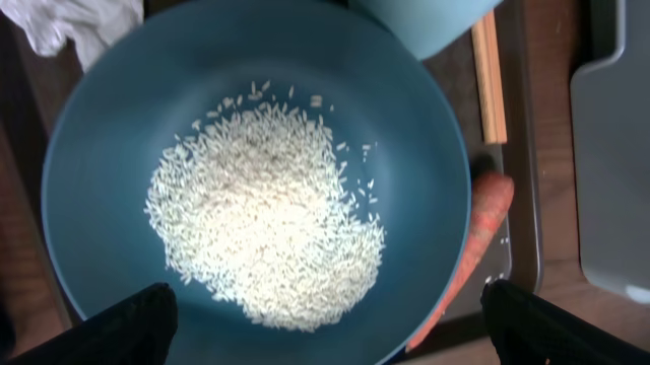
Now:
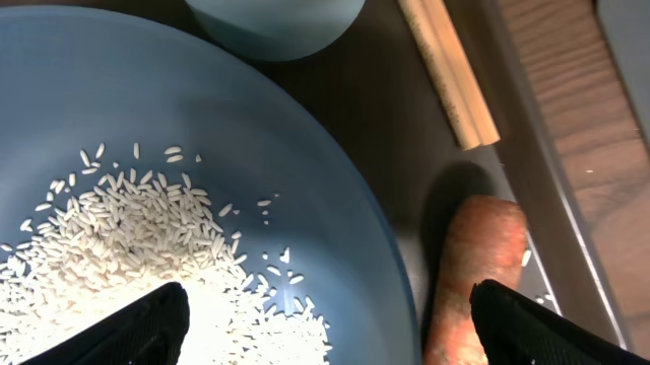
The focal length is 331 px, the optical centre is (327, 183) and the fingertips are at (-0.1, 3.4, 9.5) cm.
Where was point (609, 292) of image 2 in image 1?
[541, 241]
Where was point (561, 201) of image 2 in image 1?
[531, 186]
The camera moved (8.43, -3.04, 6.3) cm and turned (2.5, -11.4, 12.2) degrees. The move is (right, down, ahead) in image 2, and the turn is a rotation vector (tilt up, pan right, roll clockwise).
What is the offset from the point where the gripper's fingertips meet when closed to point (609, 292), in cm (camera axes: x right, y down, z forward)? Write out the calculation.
In image 1: (541, 241)
Lens distortion: small
Without the rotation = (541, 241) rotated by (-2.5, 11.4, -12.2) degrees = (663, 204)
Shift in y = 204 − 292 = -88 px
Pixels from centre = 204 − 183 = 21 px
Depth = (focal length × move down − pixels from centre × move ahead) / shift = (331 × (-3.04) − 21 × 6.3) / (-88) = (-1006.24 − 132.3) / (-88) = -1138.54 / (-88) = 12.9 cm
Right of the camera ≈ 11.2 cm
Down from the camera ≈ 4.4 cm
From the fingertips = (right, down, depth) − fingertips = (11.2, 4.4, 12.9) − (-0.1, 3.4, 9.5) = (11.3, 1.0, 3.4) cm
Between the fingers? no
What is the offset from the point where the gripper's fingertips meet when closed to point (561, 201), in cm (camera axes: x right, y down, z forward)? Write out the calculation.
In image 1: (531, 186)
Lens distortion: small
Without the rotation = (531, 186) rotated by (-2.5, 11.4, -12.2) degrees = (632, 144)
Shift in x = 632 − 561 = 71 px
Pixels from centre = 632 − 327 = 305 px
Depth = (focal length × move right − pixels from centre × move ahead) / shift = (331 × 8.43 − 305 × 6.3) / 71 = (2790.33 − 1921.5) / 71 = 868.83 / 71 = 12.2 cm
Right of the camera = (x − centre x) × depth / focal length = (561 − 327) × 12.2 / 331 = 8.6 cm
Down from the camera = (y − centre y) × depth / focal length = (201 − 183) × 12.2 / 331 = 0.7 cm
From the fingertips = (right, down, depth) − fingertips = (8.6, 0.7, 12.2) − (-0.1, 3.4, 9.5) = (8.7, -2.7, 2.7) cm
Between the fingers? no
